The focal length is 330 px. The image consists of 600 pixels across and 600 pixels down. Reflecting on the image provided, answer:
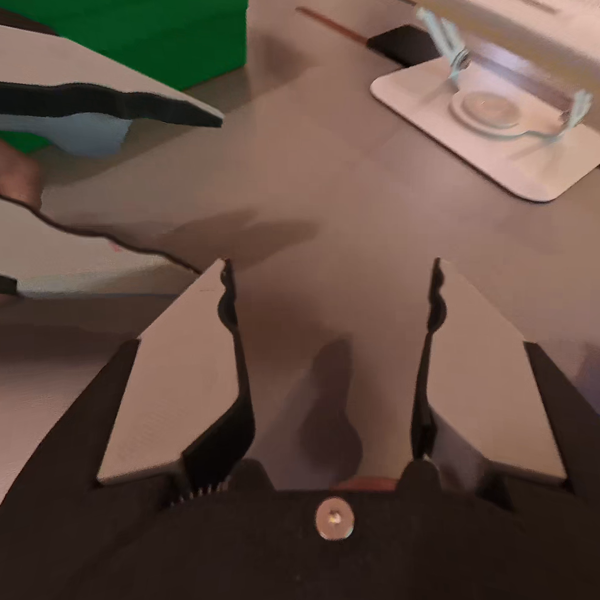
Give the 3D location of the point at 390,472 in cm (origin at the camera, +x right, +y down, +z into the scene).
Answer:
(4.6, 8.5, 16.4)

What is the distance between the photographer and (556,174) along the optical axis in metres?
0.283

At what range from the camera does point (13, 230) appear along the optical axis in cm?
11.6

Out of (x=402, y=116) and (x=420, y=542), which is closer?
(x=420, y=542)

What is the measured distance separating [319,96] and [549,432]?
366mm

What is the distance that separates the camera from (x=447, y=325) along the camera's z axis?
0.297 feet

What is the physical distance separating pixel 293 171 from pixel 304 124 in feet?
0.227

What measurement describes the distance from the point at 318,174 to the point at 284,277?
109mm

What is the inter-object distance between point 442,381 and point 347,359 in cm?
12.1

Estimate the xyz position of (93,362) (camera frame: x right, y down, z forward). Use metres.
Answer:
(-0.108, 0.033, 0.193)

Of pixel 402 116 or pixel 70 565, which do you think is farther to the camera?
pixel 402 116

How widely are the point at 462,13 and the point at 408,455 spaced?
28.1cm

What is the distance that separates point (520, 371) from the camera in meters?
0.075

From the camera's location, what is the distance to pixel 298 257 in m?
0.232

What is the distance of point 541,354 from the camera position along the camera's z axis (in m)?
0.079

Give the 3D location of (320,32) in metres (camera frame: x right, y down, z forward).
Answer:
(0.030, -0.345, 0.417)

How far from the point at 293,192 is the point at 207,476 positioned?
22.9cm

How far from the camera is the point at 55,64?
134mm

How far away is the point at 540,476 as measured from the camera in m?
0.056

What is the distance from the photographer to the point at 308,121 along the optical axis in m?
0.315
